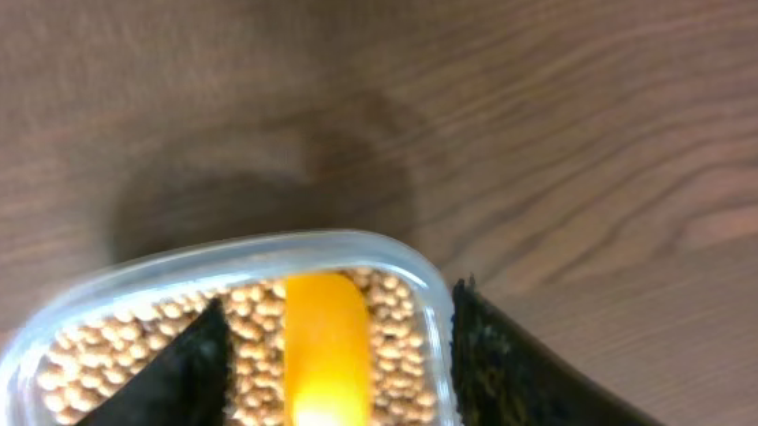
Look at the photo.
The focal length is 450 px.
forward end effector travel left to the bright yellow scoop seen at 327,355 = 1.7 in
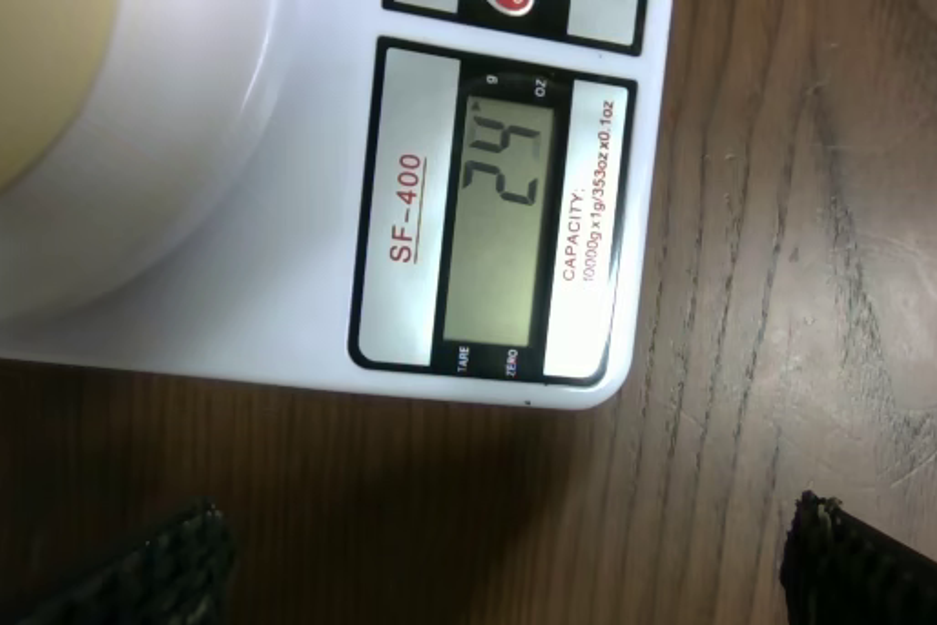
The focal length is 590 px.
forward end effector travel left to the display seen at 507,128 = 2.5 in
